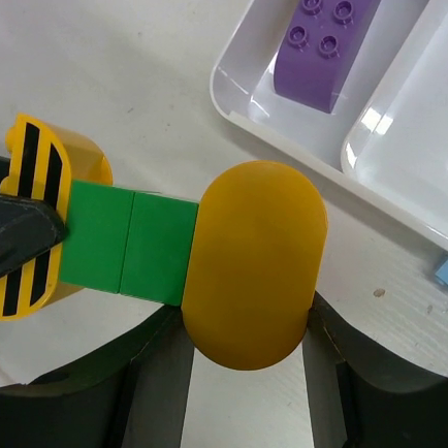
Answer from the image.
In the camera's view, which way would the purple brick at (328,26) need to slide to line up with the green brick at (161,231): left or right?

left

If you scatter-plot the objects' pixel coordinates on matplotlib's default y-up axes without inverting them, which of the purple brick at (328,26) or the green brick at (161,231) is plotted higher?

the green brick

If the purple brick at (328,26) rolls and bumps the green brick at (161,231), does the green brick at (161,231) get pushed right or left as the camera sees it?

left

